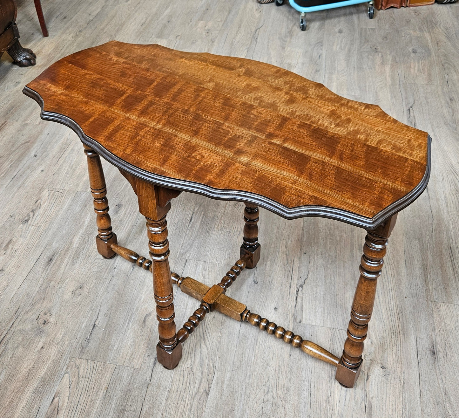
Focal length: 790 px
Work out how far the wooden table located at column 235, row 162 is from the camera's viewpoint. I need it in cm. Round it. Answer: about 147 centimetres
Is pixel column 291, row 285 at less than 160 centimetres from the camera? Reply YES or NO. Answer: NO
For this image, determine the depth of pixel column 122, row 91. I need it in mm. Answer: about 1651 millimetres
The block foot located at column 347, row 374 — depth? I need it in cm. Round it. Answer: about 171 centimetres
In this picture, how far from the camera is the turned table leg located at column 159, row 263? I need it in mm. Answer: about 1611 millimetres
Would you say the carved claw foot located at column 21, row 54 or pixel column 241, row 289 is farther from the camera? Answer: the carved claw foot located at column 21, row 54
